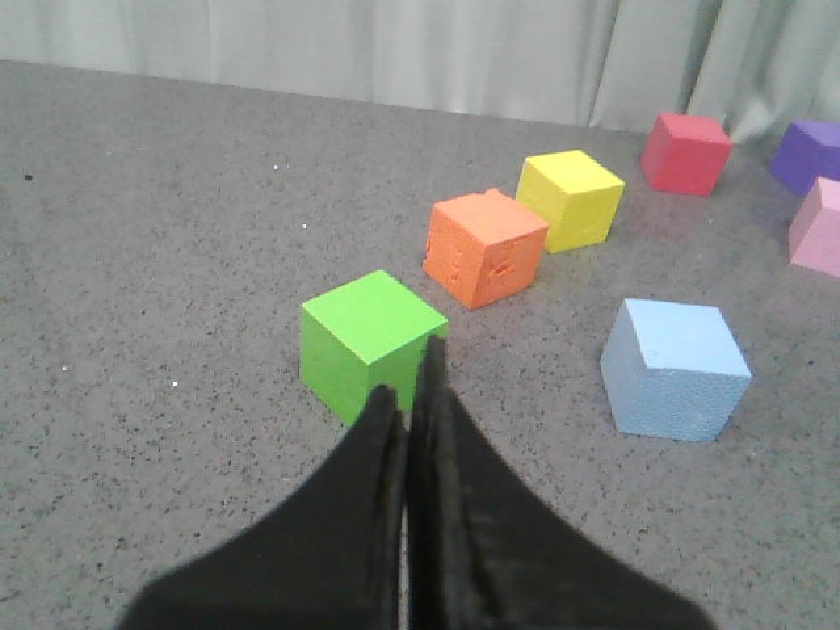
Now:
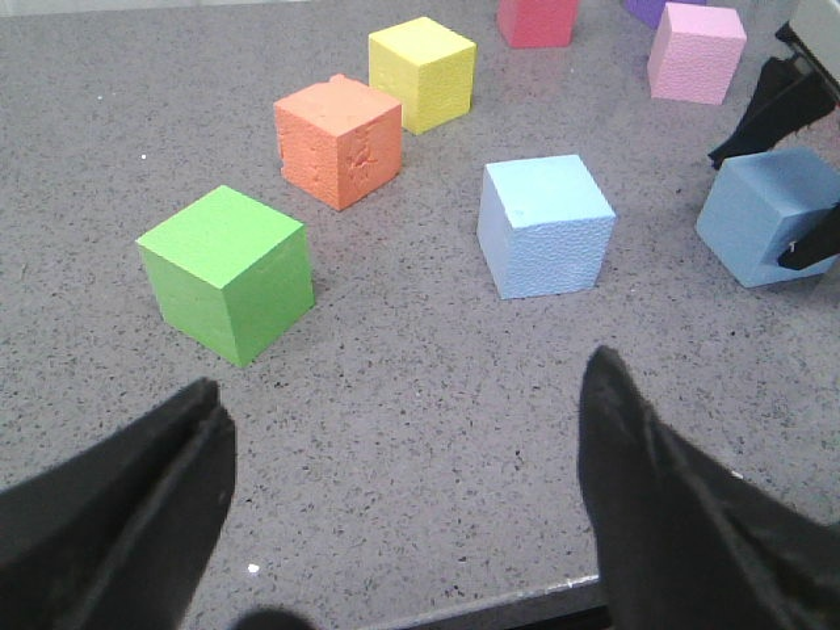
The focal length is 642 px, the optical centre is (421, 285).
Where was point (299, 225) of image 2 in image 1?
[444, 320]
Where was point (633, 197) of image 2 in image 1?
[762, 358]
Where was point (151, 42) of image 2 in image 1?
[326, 127]
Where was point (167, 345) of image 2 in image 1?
[298, 402]
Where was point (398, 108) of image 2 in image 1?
[545, 229]
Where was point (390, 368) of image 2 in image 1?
hidden
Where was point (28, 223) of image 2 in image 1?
[198, 265]
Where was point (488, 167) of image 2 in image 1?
[627, 302]
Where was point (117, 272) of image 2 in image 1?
[266, 325]
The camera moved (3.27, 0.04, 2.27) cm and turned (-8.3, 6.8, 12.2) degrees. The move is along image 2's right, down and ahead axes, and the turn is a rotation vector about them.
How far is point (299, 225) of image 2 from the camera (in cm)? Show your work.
In image 1: (444, 320)
Lens distortion: small
Corrected for the turn = (444, 320) rotated by (8.3, -6.8, -12.2) degrees = (365, 230)
Disparity in x = 365 − 299 = 66 px
Pixels from centre = 365 − 421 = -56 px
Depth = (focal length × move right − pixels from centre × move ahead) / disparity = (642 × 3.27 − (-56) × 2.27) / 66 = (2099.34 − (-127.12)) / 66 = 2226.46 / 66 = 33.7 cm
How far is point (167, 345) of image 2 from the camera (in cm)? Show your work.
In image 1: (298, 402)
Lens distortion: small
Corrected for the turn = (298, 402) rotated by (8.3, -6.8, -12.2) degrees = (239, 342)
Disparity in x = 239 − 167 = 72 px
Pixels from centre = 239 − 421 = -182 px
Depth = (focal length × move right − pixels from centre × move ahead) / disparity = (642 × 3.27 − (-182) × 2.27) / 72 = (2099.34 − (-413.14)) / 72 = 2512.48 / 72 = 34.9 cm
